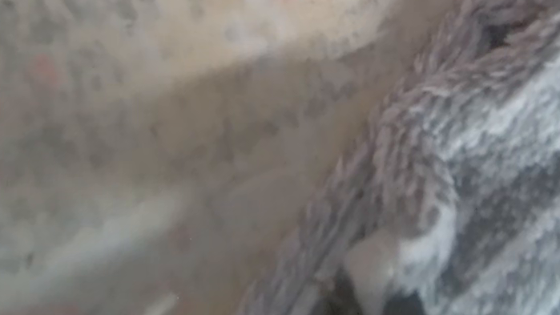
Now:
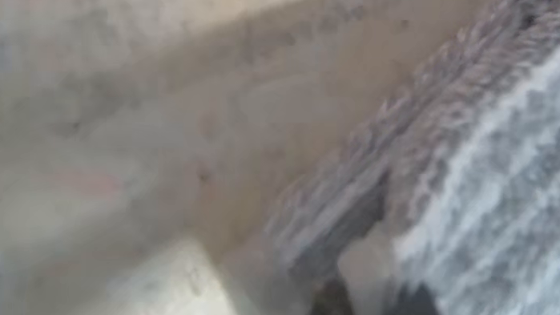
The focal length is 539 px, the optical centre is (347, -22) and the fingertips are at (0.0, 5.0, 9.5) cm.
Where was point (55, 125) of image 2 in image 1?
[4, 261]
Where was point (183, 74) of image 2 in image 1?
[152, 184]
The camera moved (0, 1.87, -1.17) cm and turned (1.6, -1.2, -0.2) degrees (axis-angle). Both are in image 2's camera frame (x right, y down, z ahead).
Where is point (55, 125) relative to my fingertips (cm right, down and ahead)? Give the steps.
In image 1: (4, 261)
Lens distortion: small
Corrected for the turn = (4, 261) rotated by (-1.6, 1.2, 0.2) degrees = (14, 275)
Shift in y = 275 - 125 = 150 px
Pixels from centre = 275 - (-22) = 297 px
Depth = (focal length * move down - pixels from centre * move ahead) / shift = (539 * 1.87 - 297 * (-1.17)) / 150 = (1007.93 - (-347.49)) / 150 = 1355.42 / 150 = 9.0 cm
Right of the camera ≈ -4.9 cm
Down from the camera ≈ 2.3 cm
From the fingertips = (right, down, depth) - fingertips = (-4.9, 2.3, 9.0) - (0.0, 5.0, 9.5) = (-4.9, -2.7, -0.5) cm
Would closing now pinch that exact spot? no
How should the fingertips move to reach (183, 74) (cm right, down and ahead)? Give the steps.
In image 1: (152, 184)
Lens distortion: small
Corrected for the turn = (152, 184) rotated by (-1.6, 1.2, 0.2) degrees = (162, 199)
Shift in y = 199 - 74 = 125 px
Pixels from centre = 199 - (-22) = 221 px
Depth = (focal length * move down - pixels from centre * move ahead) / shift = (539 * 1.87 - 221 * (-1.17)) / 125 = (1007.93 - (-258.57)) / 125 = 1266.5 / 125 = 10.1 cm
Right of the camera = (x - centre x) * depth / focal length = (183 - 347) * 10.1 / 539 = -3.1 cm
Down from the camera = (y - centre y) * depth / focal length = (74 - (-22)) * 10.1 / 539 = 1.8 cm
From the fingertips = (right, down, depth) - fingertips = (-3.1, 1.8, 10.1) - (0.0, 5.0, 9.5) = (-3.1, -3.2, 0.6) cm
Would closing now pinch that exact spot? no
